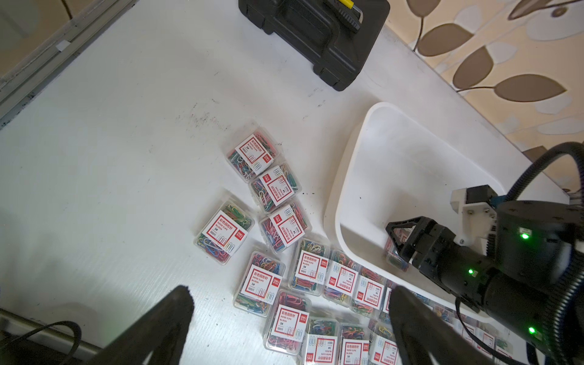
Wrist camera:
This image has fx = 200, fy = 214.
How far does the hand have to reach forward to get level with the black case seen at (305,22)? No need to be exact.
roughly 0.37 m
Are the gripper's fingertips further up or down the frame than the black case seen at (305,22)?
down
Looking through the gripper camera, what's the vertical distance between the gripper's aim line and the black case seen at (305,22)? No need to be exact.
0.16 m up
